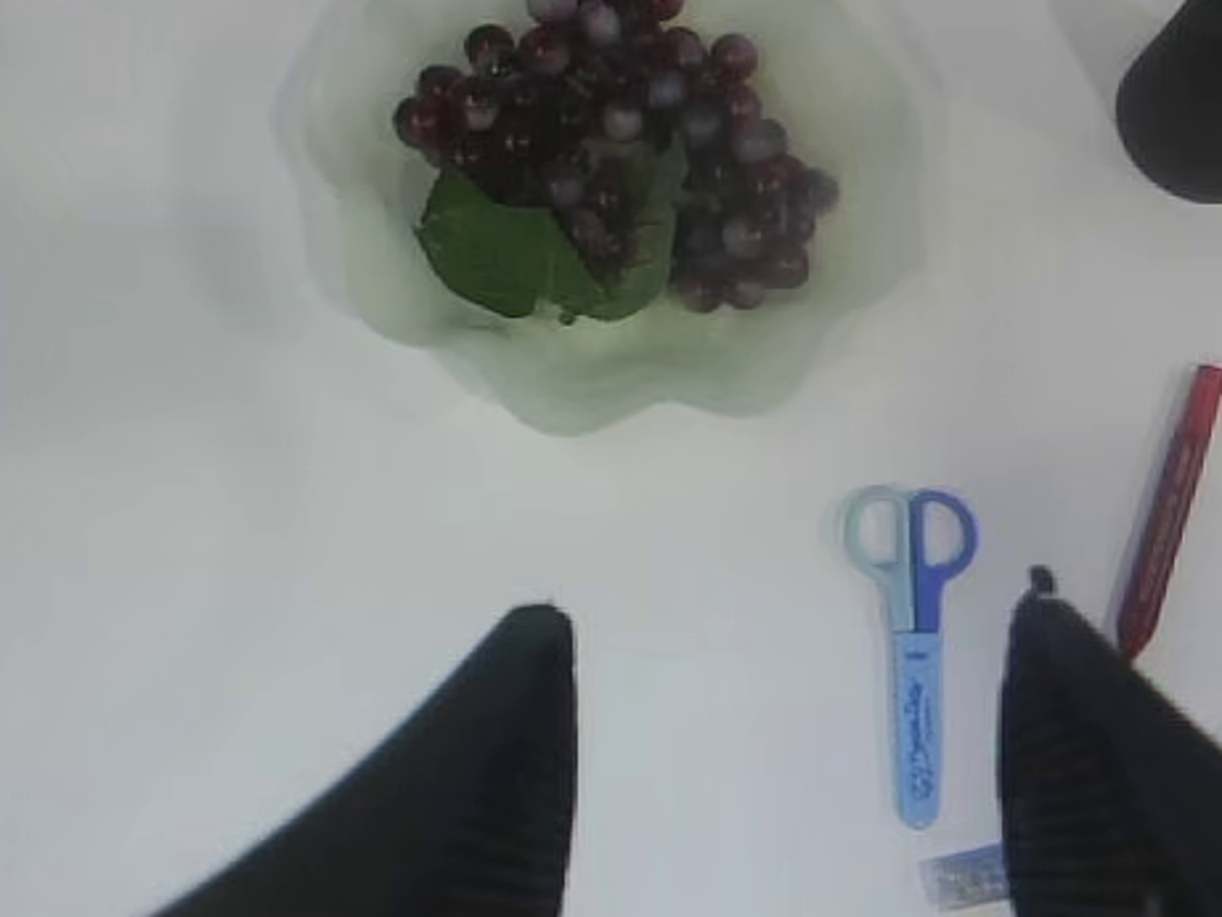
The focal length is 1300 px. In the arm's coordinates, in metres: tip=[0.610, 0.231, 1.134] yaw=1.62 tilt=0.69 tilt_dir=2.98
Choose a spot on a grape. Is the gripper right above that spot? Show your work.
Grape: at (613, 131)
Spot straight below the gripper: (597, 738)
Error right in the picture ~ -0.006 m
Error up in the picture ~ 0.219 m
Picture right, in the arm's axes = (cos(yaw), sin(yaw)) = (cos(1.62), sin(1.62)) = (-0.049, 0.999)
Picture up, in the arm's axes = (-sin(yaw), cos(yaw)) = (-0.999, -0.049)
Move = error right * picture right + error up * picture up = -0.006 * (-0.049, 0.999) + 0.219 * (-0.999, -0.049) = (-0.218, -0.017) m
New position = tip + move = (0.610, 0.231) + (-0.218, -0.017) = (0.392, 0.214) m
Length of the move = sqrt((-0.218)**2 + (-0.017)**2) = 0.219 m
Lined up (within 0.02 m)? 0.219 >= 0.02, so no
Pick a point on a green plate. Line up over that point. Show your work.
Green plate: at (356, 78)
Spot straight below the gripper: (597, 738)
Error right in the picture ~ -0.099 m
Error up in the picture ~ 0.226 m
Picture right, in the arm's axes = (cos(yaw), sin(yaw)) = (cos(1.62), sin(1.62)) = (-0.049, 0.999)
Picture up, in the arm's axes = (-sin(yaw), cos(yaw)) = (-0.999, -0.049)
Move = error right * picture right + error up * picture up = -0.099 * (-0.049, 0.999) + 0.226 * (-0.999, -0.049) = (-0.221, -0.110) m
New position = tip + move = (0.610, 0.231) + (-0.221, -0.110) = (0.389, 0.121) m
Length of the move = sqrt((-0.221)**2 + (-0.110)**2) = 0.247 m
Already lined up (within 0.02 m)? 0.247 >= 0.02, so no
